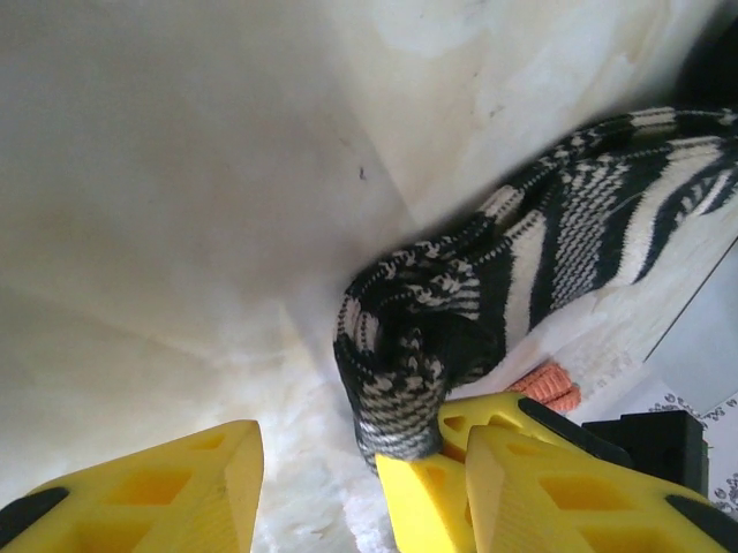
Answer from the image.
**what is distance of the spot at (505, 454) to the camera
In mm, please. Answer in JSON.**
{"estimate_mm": 76}

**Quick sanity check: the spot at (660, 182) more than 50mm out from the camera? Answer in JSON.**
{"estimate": true}

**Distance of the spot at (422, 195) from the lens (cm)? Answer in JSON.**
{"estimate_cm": 9.3}

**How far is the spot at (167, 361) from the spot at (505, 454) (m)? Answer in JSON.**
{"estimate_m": 0.062}

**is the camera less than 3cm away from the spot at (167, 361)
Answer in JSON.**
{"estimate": false}

